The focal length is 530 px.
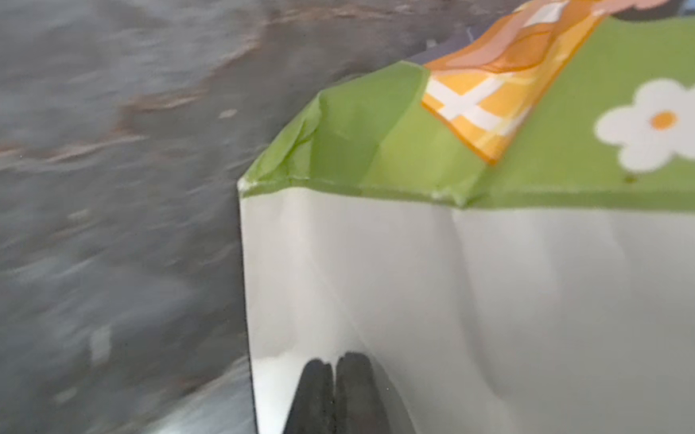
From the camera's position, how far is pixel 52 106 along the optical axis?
8.2cm

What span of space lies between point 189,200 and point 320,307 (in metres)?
0.031

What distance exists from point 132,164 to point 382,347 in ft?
0.168

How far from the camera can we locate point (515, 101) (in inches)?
3.10

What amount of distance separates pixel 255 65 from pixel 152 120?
23 millimetres

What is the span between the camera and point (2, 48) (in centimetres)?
7.6

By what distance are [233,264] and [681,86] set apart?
0.080m

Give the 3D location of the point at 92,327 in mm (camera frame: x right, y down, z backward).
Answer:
(-42, 16, -94)

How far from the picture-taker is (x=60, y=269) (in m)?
0.089

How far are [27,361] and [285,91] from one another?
0.061m

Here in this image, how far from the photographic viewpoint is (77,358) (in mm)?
94

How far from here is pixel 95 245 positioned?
3.59 inches

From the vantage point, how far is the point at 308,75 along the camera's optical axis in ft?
0.364

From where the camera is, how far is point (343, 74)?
116 millimetres

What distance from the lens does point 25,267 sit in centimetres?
8.5

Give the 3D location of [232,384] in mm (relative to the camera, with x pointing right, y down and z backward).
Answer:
(-23, 29, -114)

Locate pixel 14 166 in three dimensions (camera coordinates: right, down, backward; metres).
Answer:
(-0.051, -0.008, -0.081)
